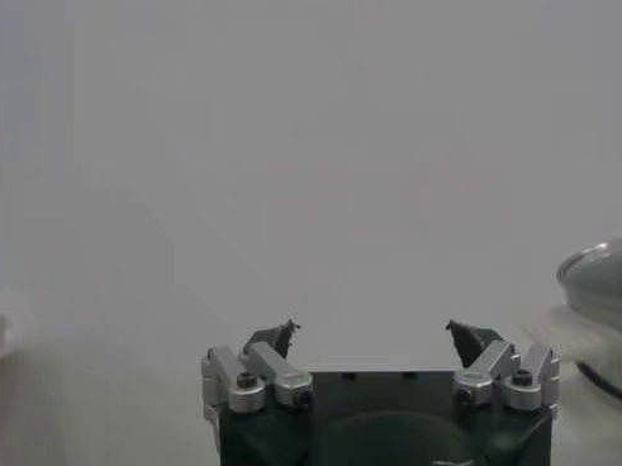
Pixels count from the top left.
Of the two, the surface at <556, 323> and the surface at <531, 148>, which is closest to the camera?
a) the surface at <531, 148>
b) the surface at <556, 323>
b
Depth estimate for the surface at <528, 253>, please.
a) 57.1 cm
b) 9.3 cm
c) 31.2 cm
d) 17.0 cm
a
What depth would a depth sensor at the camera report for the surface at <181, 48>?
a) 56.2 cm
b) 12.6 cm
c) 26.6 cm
a
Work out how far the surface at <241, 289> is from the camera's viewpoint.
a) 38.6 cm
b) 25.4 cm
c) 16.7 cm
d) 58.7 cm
d
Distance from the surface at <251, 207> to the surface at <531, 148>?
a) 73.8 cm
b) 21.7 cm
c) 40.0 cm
c
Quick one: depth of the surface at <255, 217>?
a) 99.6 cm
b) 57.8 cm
b
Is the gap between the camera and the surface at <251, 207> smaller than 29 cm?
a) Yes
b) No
b
